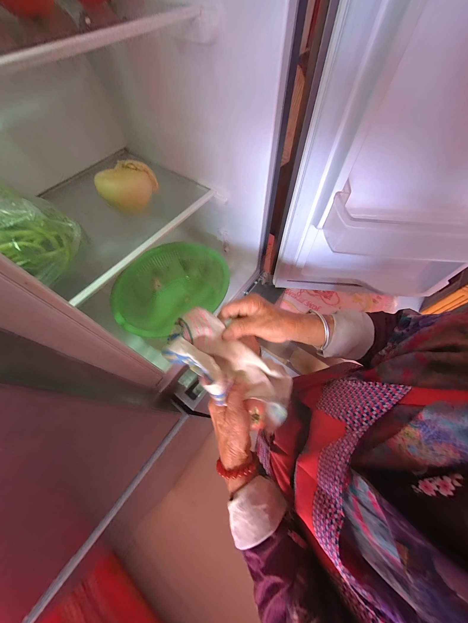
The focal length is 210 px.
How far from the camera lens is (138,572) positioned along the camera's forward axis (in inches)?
33.61

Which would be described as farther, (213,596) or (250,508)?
(213,596)

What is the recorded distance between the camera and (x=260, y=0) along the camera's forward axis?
0.641 ft

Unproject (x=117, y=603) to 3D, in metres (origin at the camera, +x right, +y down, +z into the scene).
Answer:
(-0.361, 0.911, 0.654)

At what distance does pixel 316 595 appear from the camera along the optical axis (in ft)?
0.667

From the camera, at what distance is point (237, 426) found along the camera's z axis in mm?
271

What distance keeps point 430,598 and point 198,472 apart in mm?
1219

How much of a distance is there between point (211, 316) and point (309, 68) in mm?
295

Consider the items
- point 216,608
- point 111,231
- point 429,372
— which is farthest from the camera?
point 216,608

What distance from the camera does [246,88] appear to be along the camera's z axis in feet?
0.848

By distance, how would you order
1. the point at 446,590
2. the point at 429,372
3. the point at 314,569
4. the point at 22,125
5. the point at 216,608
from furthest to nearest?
the point at 216,608
the point at 22,125
the point at 314,569
the point at 429,372
the point at 446,590

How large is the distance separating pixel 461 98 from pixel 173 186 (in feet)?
1.439

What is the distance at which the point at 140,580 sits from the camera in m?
0.839

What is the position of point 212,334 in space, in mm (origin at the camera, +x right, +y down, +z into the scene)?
(-28, 30, 274)

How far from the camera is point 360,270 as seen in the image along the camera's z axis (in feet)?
1.474

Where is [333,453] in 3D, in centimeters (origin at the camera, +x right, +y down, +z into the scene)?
(9.9, 14.1, 20.9)

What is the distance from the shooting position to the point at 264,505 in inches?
10.00

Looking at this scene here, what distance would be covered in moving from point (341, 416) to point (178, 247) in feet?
1.438

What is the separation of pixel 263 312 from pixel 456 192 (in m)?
0.345

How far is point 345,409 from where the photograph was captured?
9.80 inches

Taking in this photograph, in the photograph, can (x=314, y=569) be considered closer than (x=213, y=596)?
Yes

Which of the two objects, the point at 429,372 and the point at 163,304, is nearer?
the point at 429,372

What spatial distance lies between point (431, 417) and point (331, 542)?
5.13 inches
